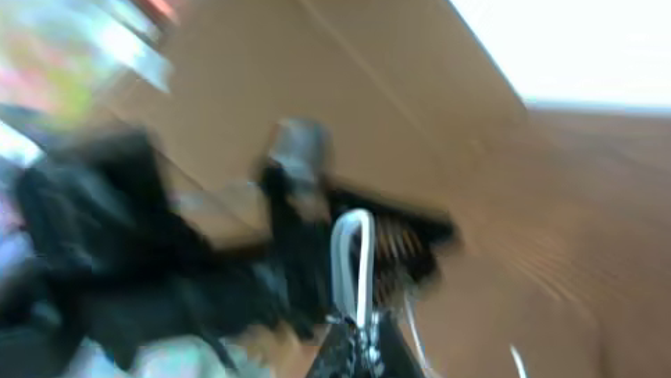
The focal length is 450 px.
> From the camera's viewpoint, is the spot at (503, 342) closer in than the spot at (17, 200)? Reply YES or NO.
NO
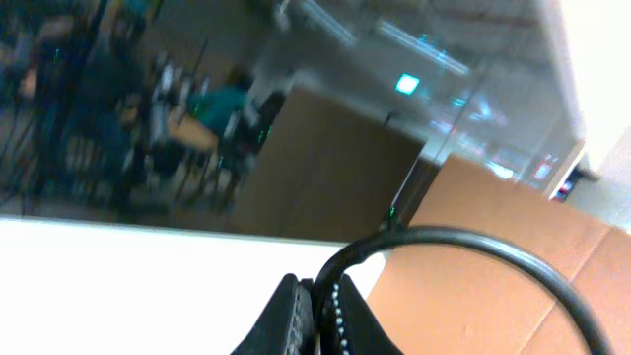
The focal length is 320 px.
> From the camera's viewpoint, is the spot at (53, 88) closer in than the spot at (246, 325)? Reply YES or NO.
NO
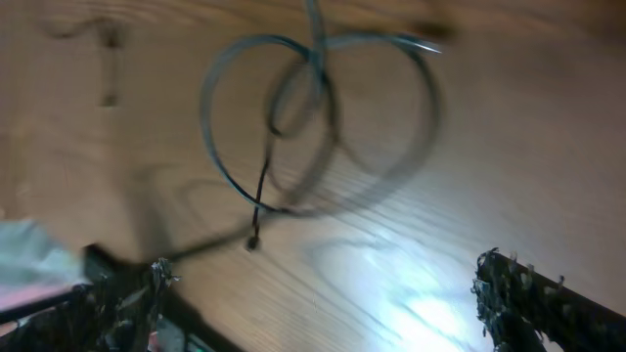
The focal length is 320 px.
> From the camera's viewpoint, is the spot at (571, 249) closer in than the spot at (304, 184)? Reply YES or NO.
YES
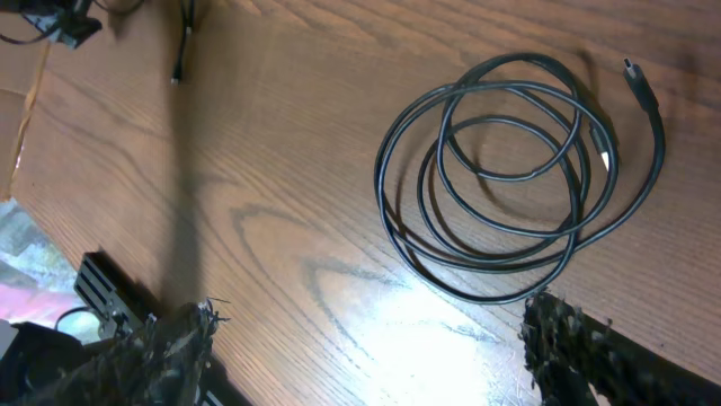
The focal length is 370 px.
> From the camera's viewpoint, is the spot at (545, 359) closer in than the spot at (530, 389)? Reply YES or NO.
YES
